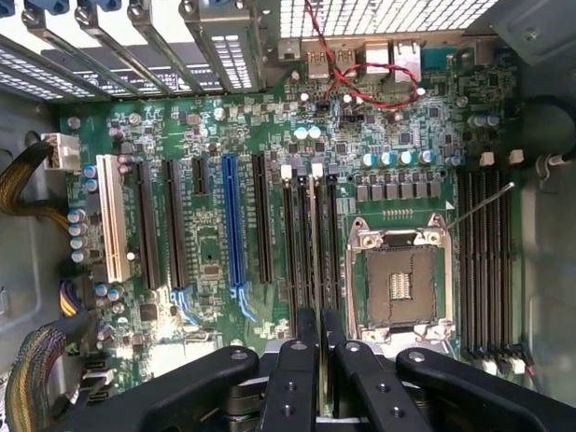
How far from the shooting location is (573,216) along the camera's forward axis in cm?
22.2

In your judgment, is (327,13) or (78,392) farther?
(78,392)

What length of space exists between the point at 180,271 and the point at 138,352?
0.071m

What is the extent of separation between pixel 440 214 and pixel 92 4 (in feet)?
0.776

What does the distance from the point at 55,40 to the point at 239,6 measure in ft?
0.271

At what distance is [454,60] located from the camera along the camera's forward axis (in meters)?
0.255

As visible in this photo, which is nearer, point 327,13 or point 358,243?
point 327,13

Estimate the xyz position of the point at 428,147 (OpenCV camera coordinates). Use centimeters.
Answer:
(10.0, -4.9, 26.1)

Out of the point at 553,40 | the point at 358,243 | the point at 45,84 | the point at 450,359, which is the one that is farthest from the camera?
the point at 358,243

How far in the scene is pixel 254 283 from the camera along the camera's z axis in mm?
265

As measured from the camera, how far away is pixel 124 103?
0.255m

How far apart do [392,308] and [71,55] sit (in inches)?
9.75

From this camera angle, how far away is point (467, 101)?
257 millimetres

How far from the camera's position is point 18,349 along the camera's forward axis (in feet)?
0.698

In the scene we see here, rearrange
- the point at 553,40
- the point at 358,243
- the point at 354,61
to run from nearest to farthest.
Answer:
the point at 553,40
the point at 354,61
the point at 358,243

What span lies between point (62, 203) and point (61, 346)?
0.107 m

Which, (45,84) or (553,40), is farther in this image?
(45,84)

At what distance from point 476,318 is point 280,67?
22.8 centimetres

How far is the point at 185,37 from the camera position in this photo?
164mm

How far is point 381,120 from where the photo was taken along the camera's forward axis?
0.259m

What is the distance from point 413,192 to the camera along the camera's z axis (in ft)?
0.851

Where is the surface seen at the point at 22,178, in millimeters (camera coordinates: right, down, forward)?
(-138, -19, 189)

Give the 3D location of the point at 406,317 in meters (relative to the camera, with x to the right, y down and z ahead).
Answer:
(0.086, 0.074, 0.267)
